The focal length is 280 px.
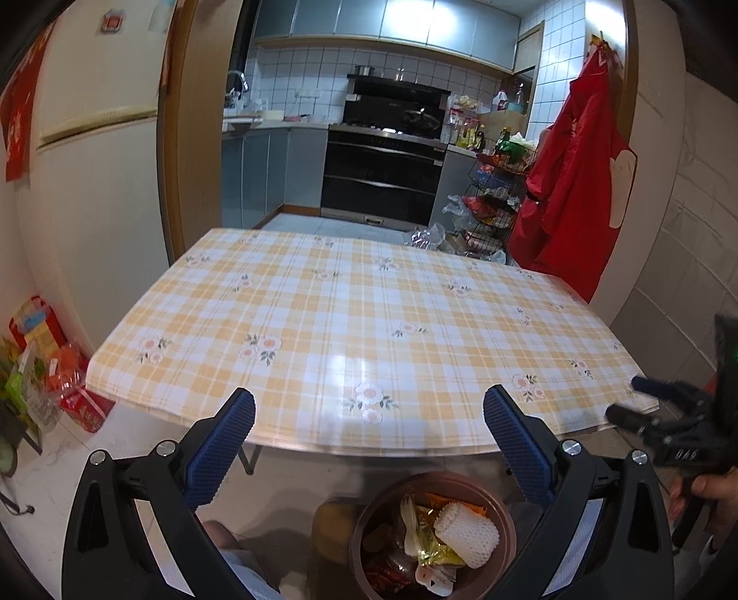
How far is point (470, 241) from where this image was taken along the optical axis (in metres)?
1.668

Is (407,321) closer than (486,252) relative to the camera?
Yes

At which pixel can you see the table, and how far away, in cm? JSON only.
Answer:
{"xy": [369, 300], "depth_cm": 55.6}

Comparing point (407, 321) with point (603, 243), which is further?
point (603, 243)

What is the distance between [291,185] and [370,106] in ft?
3.316

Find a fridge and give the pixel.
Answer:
(92, 161)

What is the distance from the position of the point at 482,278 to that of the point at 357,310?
0.396 meters

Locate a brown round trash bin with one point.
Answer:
(369, 521)

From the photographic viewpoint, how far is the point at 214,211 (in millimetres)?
1093

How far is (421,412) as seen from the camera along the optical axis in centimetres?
36.1

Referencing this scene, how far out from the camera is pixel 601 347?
54.9 centimetres

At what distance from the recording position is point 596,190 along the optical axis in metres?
0.639

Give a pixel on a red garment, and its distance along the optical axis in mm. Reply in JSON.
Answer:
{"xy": [576, 184], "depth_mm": 666}

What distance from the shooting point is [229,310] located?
0.464 meters

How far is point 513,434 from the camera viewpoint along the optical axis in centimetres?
8.4

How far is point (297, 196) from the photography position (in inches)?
86.07

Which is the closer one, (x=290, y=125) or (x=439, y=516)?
(x=439, y=516)

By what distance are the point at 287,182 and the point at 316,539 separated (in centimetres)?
231.4

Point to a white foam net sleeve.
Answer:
[466,530]

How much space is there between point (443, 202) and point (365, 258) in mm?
1663

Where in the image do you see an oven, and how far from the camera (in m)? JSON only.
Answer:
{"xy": [382, 170], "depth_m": 2.018}

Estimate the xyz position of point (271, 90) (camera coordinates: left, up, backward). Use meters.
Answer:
(0.935, 2.122, -2.075)

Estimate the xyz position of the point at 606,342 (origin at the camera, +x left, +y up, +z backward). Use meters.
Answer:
(-0.661, -0.099, -0.571)
